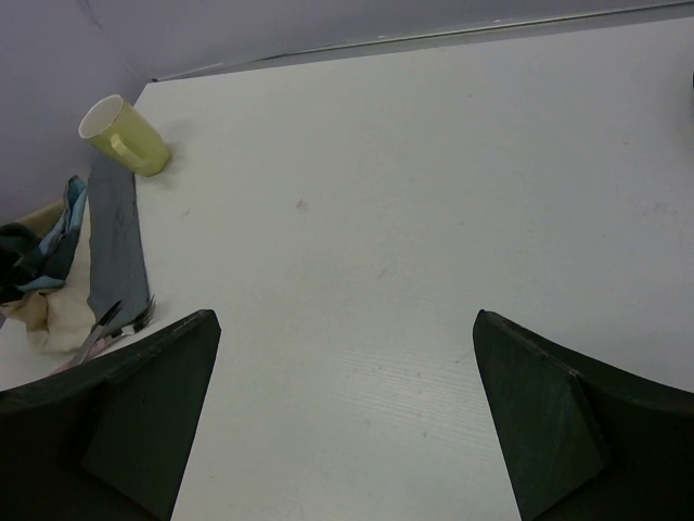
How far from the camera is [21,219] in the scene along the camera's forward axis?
72.1 cm

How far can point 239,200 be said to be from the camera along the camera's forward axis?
584mm

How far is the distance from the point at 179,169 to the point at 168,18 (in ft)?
0.916

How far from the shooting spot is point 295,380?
0.426m

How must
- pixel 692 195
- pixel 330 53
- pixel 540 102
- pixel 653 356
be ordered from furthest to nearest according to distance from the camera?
1. pixel 330 53
2. pixel 540 102
3. pixel 692 195
4. pixel 653 356

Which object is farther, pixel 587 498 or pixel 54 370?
pixel 54 370

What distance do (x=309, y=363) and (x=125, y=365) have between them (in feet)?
1.128

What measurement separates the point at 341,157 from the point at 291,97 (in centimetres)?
17.9

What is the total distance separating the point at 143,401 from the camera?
97 millimetres

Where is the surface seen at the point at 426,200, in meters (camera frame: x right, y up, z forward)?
(0.090, 0.063, 0.462)

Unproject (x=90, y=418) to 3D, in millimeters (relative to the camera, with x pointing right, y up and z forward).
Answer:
(-46, -29, 77)

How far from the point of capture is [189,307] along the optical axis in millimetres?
530

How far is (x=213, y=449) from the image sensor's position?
16.88 inches

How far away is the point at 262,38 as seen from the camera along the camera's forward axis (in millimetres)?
707

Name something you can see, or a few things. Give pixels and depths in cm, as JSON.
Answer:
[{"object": "cup", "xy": [123, 135], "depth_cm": 61.1}]

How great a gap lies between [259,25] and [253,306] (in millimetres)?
476

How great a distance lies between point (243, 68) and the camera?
2.483 ft

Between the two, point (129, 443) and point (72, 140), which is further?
point (72, 140)
